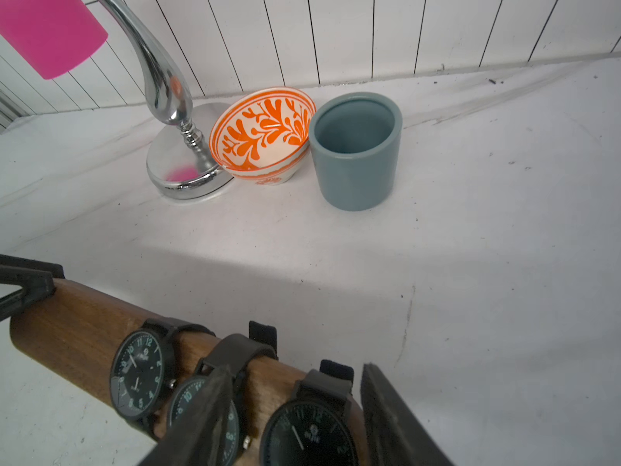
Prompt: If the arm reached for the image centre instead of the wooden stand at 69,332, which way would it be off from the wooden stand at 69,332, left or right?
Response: Right

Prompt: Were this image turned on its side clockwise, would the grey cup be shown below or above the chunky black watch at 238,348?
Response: Below

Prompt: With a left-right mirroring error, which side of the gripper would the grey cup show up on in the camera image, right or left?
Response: Left

